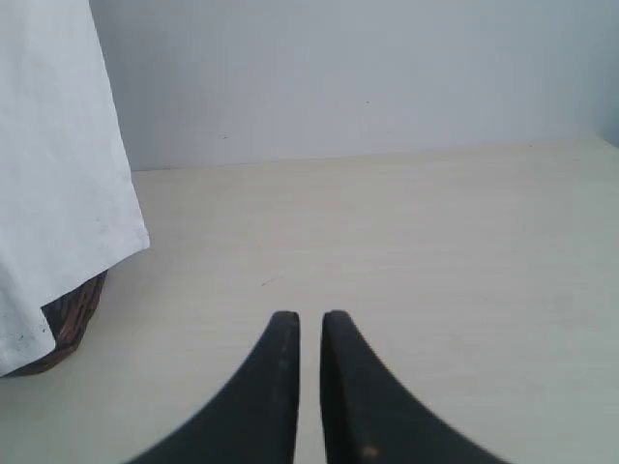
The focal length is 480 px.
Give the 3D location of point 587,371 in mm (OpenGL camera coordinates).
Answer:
(192, -109, -331)

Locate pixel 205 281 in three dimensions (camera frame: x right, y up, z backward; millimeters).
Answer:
(-96, -64, -446)

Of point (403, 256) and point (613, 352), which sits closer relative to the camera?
point (613, 352)

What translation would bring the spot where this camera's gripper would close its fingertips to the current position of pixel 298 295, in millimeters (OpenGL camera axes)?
(-10, -38, -296)

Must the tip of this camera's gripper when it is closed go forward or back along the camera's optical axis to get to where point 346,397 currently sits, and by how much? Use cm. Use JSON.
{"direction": "back", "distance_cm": 4.1}

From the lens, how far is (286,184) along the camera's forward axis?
62.0 cm

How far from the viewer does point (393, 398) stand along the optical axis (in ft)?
0.256

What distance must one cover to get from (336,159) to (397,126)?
10.0cm

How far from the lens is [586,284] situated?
413mm

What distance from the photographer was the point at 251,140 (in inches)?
26.81

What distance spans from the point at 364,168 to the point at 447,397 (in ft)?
1.226

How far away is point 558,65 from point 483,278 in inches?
14.90

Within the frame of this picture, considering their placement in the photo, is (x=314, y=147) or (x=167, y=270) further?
(x=314, y=147)

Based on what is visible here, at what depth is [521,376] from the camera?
33.1 centimetres

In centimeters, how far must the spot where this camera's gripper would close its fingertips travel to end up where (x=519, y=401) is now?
25.3

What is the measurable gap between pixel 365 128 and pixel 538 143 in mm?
245

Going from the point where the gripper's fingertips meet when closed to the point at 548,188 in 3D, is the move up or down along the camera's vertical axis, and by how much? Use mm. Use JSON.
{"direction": "up", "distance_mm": 62}

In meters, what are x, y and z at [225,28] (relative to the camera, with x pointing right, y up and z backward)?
(-0.102, 0.229, -0.595)

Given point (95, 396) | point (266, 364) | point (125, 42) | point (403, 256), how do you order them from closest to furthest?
point (266, 364), point (95, 396), point (403, 256), point (125, 42)

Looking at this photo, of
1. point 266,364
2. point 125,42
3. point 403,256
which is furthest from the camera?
point 125,42

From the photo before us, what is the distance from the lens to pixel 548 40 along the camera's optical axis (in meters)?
0.623

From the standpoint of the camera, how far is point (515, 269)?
43.7 cm

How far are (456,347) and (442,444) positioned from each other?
313 millimetres

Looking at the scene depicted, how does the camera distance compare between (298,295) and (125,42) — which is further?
(125,42)

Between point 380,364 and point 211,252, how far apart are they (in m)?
0.414

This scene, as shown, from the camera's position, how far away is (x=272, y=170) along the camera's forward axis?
0.659 meters

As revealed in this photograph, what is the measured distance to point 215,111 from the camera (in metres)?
0.654
